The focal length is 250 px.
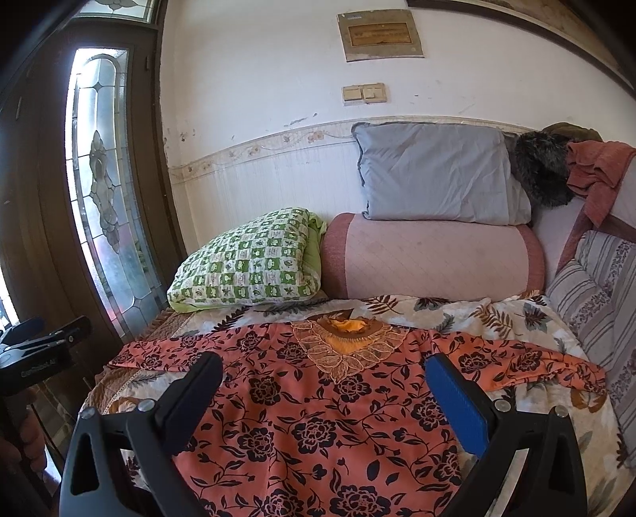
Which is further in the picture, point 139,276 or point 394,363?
point 139,276

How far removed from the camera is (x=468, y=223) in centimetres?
70.9

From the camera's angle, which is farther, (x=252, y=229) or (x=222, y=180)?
(x=222, y=180)

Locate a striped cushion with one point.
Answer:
(596,302)

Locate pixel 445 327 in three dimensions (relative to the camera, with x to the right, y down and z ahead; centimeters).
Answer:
(31.1, 12.1, 55.2)

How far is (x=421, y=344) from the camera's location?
511 millimetres

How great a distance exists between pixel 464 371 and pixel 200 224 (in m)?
1.375

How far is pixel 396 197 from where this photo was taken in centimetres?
76.8

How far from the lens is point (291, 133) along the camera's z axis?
900 millimetres

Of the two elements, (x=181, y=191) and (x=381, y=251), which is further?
(x=181, y=191)

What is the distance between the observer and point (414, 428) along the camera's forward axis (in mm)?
322

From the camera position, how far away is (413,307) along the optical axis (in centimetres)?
66.1

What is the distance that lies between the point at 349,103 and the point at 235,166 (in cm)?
60.1

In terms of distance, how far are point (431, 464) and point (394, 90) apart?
3.679 feet

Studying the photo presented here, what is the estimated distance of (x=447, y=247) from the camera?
68.2 centimetres

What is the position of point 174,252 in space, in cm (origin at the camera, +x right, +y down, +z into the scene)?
(-81.5, -15.0, 116.0)

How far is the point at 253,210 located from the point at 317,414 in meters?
0.976

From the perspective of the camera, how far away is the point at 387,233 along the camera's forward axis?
0.760m
